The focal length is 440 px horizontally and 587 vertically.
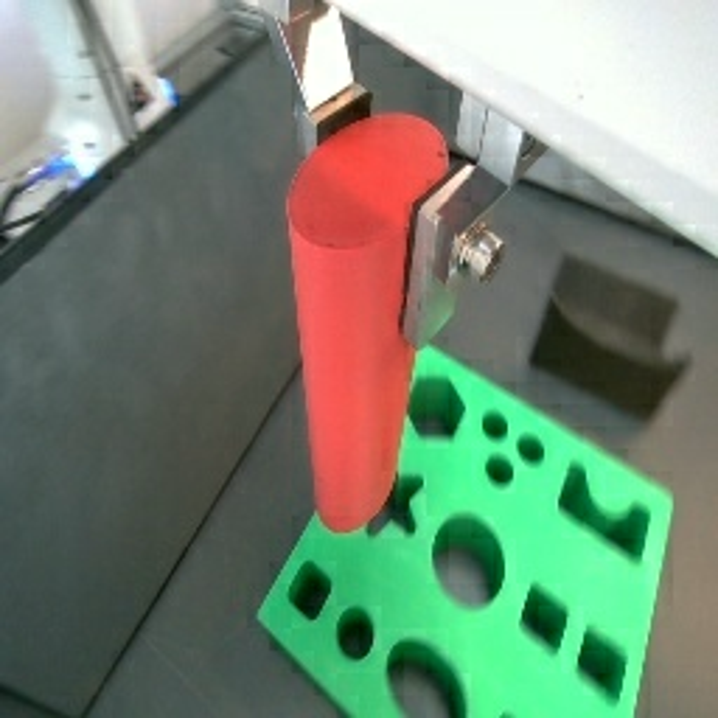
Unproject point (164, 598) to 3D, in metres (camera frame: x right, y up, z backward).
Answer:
(-0.156, -0.149, -0.365)

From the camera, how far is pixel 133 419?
362mm

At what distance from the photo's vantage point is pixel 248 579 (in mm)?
370

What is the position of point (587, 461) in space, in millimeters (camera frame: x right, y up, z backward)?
(192, -60, -353)

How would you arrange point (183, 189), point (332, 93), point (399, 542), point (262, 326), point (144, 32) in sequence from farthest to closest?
point (144, 32) > point (262, 326) > point (183, 189) > point (399, 542) > point (332, 93)

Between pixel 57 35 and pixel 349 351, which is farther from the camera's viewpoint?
pixel 57 35

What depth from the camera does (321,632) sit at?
303 millimetres

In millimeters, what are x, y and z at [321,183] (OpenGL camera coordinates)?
(-8, 37, -123)

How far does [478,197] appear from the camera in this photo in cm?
11.1

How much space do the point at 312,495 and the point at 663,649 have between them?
11.49 inches

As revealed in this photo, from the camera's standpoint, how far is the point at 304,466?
0.417 m

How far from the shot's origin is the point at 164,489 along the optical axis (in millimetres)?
374

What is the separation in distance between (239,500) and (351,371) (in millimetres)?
299

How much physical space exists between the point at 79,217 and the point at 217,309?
0.123m

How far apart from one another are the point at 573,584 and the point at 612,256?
1.144ft

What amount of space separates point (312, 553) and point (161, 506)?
0.140 meters

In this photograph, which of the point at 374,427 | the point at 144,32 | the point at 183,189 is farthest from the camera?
the point at 144,32

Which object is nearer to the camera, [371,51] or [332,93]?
[332,93]

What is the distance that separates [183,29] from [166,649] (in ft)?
2.948

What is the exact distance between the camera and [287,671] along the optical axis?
33.6 cm

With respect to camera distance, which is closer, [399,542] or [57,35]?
[399,542]

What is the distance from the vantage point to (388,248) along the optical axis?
0.112 m

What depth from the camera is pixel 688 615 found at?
1.123ft
